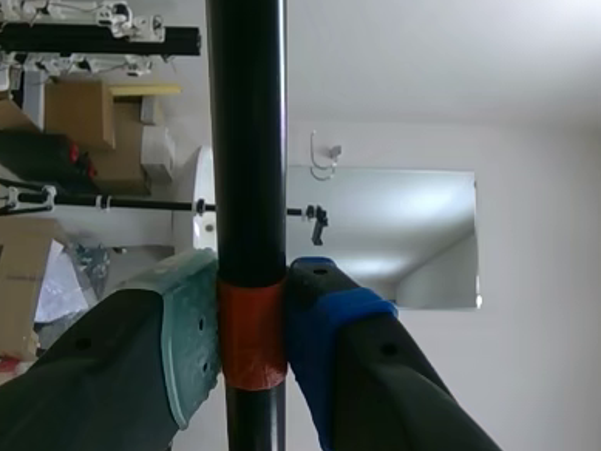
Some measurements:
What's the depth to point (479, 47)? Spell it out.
Two hundred nine centimetres
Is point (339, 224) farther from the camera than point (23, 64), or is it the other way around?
Point (339, 224)
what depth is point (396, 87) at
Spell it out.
Two hundred forty-one centimetres
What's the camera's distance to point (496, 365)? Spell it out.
Two hundred sixty-one centimetres
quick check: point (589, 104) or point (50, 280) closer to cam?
Point (50, 280)
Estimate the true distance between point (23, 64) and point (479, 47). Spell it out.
One hundred fifty-two centimetres
